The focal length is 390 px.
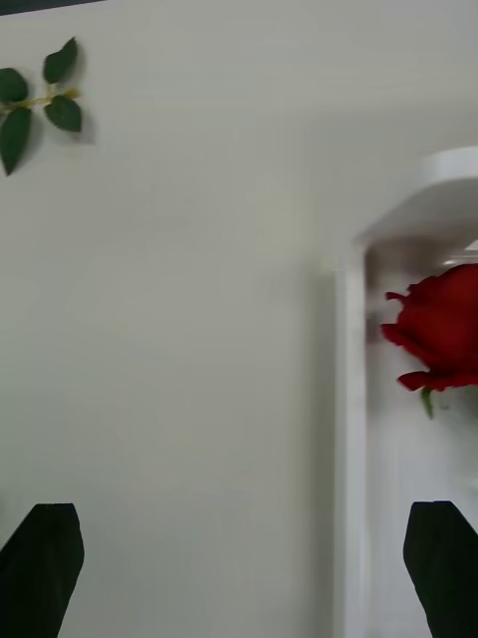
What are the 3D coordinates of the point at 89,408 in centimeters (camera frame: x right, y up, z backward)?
(-12.0, -7.3, -32.4)

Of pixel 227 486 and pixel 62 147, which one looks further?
pixel 62 147

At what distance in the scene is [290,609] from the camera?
290mm

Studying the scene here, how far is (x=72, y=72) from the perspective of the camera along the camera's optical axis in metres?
0.34

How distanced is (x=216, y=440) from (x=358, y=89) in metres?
0.29

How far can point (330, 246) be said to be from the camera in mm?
297

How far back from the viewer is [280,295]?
30.2cm

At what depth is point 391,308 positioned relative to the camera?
28.0 centimetres

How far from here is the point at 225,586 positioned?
299 millimetres

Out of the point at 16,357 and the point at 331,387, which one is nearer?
the point at 331,387

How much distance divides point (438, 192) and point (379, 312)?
106 mm

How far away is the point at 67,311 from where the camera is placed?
33.2cm

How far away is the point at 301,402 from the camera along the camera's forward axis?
29.6 cm

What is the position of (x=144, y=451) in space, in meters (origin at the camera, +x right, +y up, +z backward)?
(-0.072, -0.105, -0.315)

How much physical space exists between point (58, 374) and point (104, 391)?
44 millimetres

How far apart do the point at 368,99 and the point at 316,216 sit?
9.8 centimetres

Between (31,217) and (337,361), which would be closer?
(337,361)

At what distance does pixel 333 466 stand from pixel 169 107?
315 mm

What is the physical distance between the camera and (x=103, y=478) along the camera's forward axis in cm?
32.0

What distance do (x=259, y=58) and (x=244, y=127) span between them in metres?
0.06

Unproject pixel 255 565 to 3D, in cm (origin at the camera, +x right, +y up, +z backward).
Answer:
(1.6, -18.7, -29.6)
